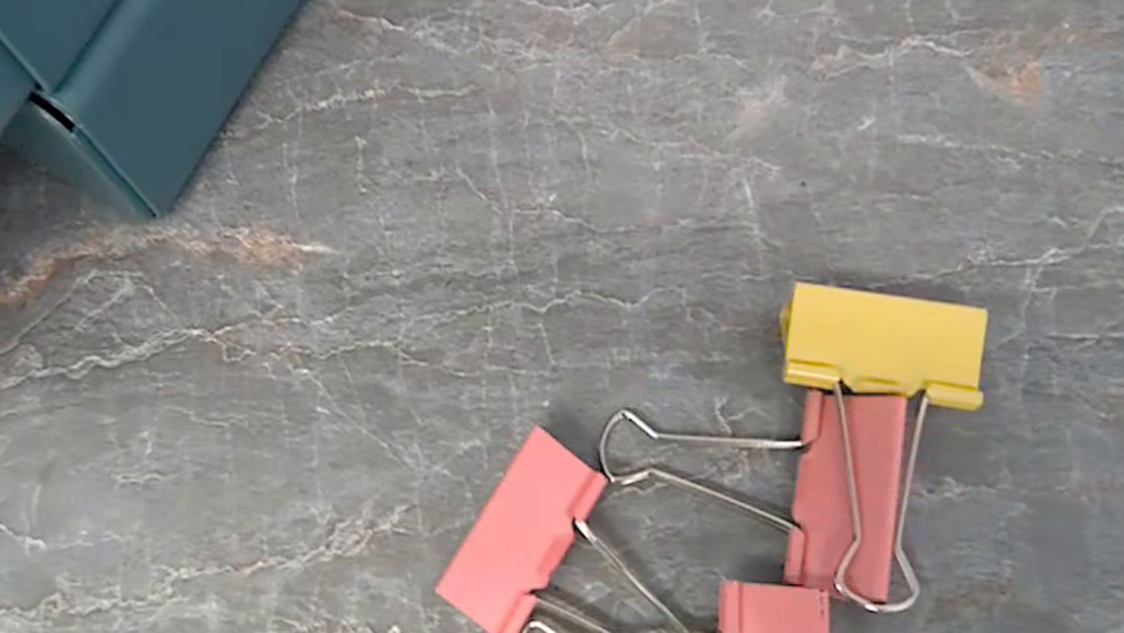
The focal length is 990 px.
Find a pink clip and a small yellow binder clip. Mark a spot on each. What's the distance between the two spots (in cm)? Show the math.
Pink clip: pixel (545, 495), depth ≈ 27.4 cm
Small yellow binder clip: pixel (869, 341), depth ≈ 27.4 cm
Gap in the image plane ≈ 9.7 cm
Depth gap = 27.4 − 27.4 = 0.0 cm
Distance = √(gap in the image plane² + depth gap²) = √(9.7² + 0.0²) = 9.7 cm
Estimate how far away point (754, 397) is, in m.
0.290
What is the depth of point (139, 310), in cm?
32.1
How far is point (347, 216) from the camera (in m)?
0.323
